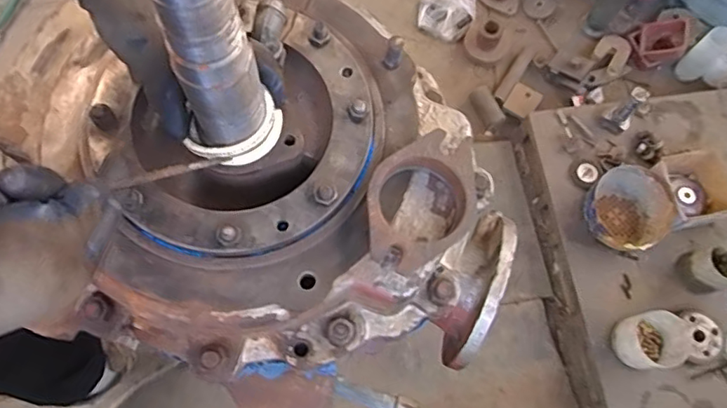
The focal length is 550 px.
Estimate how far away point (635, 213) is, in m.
1.16
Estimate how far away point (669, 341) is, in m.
1.04
